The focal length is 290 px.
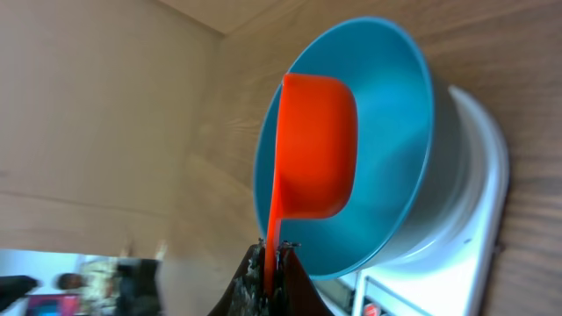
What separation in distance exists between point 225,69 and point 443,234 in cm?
73.0

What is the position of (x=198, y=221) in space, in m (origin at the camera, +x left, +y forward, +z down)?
(0.195, 0.689, 0.158)

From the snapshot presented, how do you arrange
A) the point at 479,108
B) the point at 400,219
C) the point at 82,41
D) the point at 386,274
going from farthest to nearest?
the point at 82,41, the point at 386,274, the point at 479,108, the point at 400,219

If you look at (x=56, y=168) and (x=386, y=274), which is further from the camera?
(x=56, y=168)

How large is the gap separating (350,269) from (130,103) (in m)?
0.845

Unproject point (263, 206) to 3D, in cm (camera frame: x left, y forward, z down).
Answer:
(1.2, 23.9, 4.2)

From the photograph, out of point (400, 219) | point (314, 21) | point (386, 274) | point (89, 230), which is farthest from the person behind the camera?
point (89, 230)

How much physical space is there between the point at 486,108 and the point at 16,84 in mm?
929

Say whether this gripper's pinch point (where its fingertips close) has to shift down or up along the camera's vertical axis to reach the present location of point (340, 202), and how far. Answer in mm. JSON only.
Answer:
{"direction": "up", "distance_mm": 18}

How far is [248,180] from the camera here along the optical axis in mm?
502

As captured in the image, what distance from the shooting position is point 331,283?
26.0 cm

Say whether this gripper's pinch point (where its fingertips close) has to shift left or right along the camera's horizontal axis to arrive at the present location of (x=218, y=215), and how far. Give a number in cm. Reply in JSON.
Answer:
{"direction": "left", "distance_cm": 12.4}

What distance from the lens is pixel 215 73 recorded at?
86.8cm

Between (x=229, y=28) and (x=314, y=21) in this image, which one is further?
(x=229, y=28)

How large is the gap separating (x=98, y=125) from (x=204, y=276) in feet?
1.728

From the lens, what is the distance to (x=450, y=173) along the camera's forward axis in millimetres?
137

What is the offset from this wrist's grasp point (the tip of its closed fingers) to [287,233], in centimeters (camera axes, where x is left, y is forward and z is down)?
(-0.7, 13.2, 2.7)

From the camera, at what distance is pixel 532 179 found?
0.556 ft

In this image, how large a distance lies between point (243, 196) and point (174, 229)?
45.9 centimetres

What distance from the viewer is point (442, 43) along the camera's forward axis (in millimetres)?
241

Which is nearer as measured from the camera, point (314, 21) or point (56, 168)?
point (314, 21)

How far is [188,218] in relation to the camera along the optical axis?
75.9 centimetres

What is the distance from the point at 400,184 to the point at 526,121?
0.278 feet

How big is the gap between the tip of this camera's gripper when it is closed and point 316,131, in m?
0.045

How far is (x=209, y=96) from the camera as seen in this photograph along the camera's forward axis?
0.867m

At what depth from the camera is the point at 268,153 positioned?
0.850 ft

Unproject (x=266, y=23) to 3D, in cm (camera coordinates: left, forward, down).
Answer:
(2.6, 60.3, -28.2)
